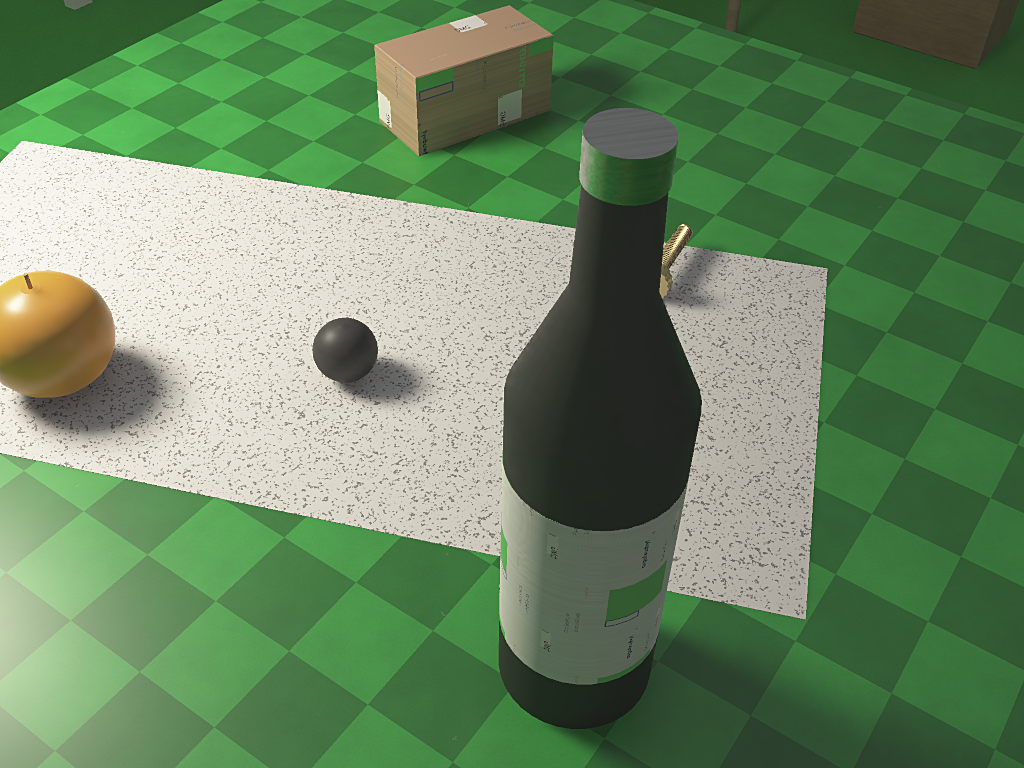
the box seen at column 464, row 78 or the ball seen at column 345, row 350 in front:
ball
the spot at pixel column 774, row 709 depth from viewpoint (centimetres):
54.3
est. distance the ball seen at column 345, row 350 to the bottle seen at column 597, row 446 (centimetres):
30.3
